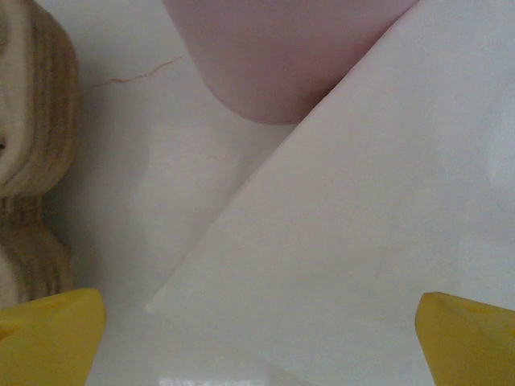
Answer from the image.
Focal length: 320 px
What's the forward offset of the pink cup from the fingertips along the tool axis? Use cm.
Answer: 5.1 cm
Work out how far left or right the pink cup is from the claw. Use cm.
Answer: right by 0.3 cm
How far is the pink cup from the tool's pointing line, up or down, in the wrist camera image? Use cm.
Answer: up by 6.5 cm
